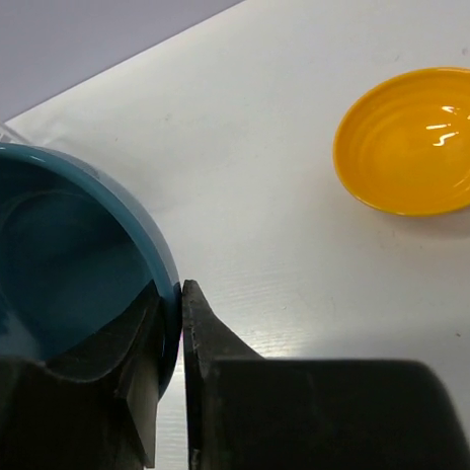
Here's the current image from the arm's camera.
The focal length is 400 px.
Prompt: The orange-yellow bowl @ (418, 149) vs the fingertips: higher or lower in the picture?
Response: higher

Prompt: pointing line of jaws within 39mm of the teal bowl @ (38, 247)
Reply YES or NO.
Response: NO

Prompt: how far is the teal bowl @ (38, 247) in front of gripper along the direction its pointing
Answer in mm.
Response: 28

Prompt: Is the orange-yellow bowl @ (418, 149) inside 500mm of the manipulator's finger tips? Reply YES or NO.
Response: YES

